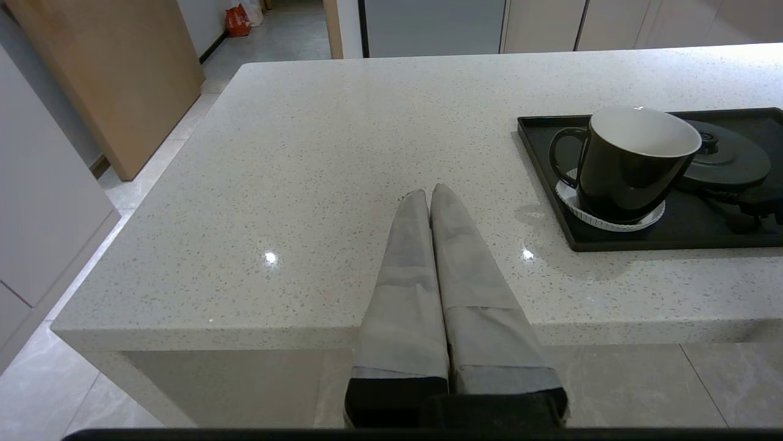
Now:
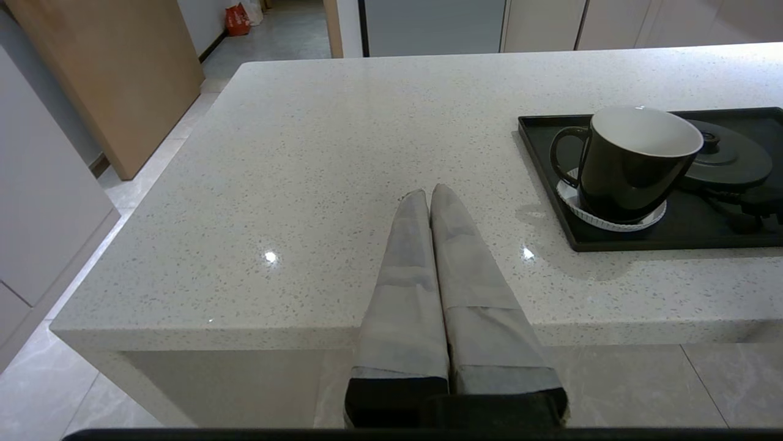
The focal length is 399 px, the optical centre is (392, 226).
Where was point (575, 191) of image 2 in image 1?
[574, 191]
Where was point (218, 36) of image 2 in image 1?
[218, 37]
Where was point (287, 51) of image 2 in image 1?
[287, 51]
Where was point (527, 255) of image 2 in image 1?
[526, 255]
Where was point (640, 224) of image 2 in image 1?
[638, 224]
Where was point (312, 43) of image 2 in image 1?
[312, 44]
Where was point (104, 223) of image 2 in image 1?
[104, 224]
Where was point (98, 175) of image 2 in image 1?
[98, 176]
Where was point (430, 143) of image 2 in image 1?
[430, 143]
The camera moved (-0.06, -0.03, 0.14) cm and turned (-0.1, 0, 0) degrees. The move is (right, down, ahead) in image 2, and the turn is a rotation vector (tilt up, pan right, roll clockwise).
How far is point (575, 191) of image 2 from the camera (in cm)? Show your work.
Same point in image 1: (574, 191)
Lens distortion: small
Corrected for the turn = (574, 191) rotated by (0.1, 0, 0) degrees = (574, 190)
Parallax in x = 574 - 575 = -1 px, too small to triangulate
Estimated depth ~ 42.7 cm
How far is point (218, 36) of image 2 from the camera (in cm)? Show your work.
Same point in image 1: (218, 37)
Lens distortion: small
Corrected for the turn = (218, 37) rotated by (0.1, 0, 0) degrees = (218, 36)
Parallax in x = 218 - 218 = 0 px, too small to triangulate
Estimated depth ~ 346.0 cm
